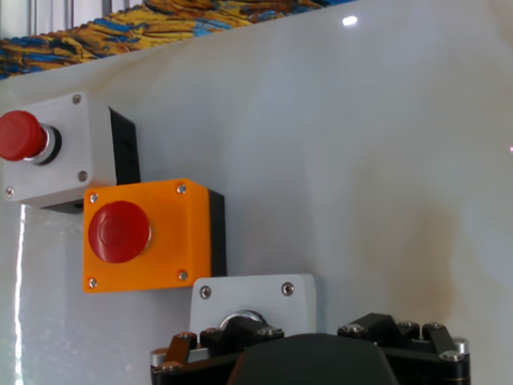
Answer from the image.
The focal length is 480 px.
Could a hand that only just wraps around the red button at (119, 226) manage to wrap around the orange box at (154, 220)?
=> no
If the orange box at (154, 220) were pushed sideways toward the image's nearest edge, would it go left or right?
=> left
